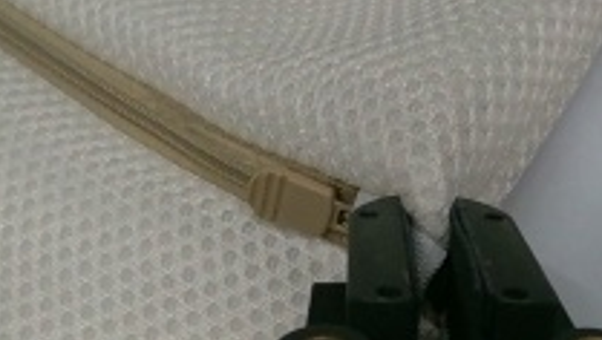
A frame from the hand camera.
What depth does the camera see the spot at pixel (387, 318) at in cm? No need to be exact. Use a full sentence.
The distance between the lens and the spot at pixel (387, 318) is 7cm.
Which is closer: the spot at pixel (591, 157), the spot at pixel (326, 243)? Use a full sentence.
In the depth comparison of the spot at pixel (591, 157) and the spot at pixel (326, 243), the closer one is the spot at pixel (326, 243).
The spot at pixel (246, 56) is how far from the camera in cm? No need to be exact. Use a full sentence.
The spot at pixel (246, 56) has a depth from the camera of 13cm.
